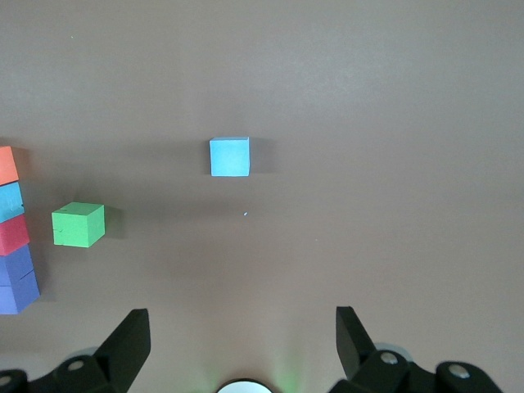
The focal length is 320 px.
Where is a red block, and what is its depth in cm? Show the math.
Pixel: (13, 229)
Endpoints: (9, 219), (15, 250)
Apparent size = sqrt((15 - 9)^2 + (250 - 219)^2) = 32 px
Actual size: about 5.9 cm
Depth = focal length * actual size / apparent size = 320 * 5.9 / 32 = 59.0 cm
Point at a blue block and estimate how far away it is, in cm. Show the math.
Pixel: (230, 151)
Endpoints: (210, 156), (249, 156)
Apparent size = 249 - 210 = 39 px
Actual size: about 6.2 cm
Depth = focal length * actual size / apparent size = 320 * 6.2 / 39 = 50.9 cm
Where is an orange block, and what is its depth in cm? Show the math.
Pixel: (8, 168)
Endpoints: (9, 146), (9, 182)
Apparent size = 182 - 146 = 36 px
Actual size: about 6.4 cm
Depth = focal length * actual size / apparent size = 320 * 6.4 / 36 = 56.9 cm
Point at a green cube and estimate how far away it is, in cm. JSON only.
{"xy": [79, 223], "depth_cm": 53.6}
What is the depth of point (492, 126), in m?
0.55
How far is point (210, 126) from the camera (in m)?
0.55
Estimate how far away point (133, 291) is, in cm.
64.4
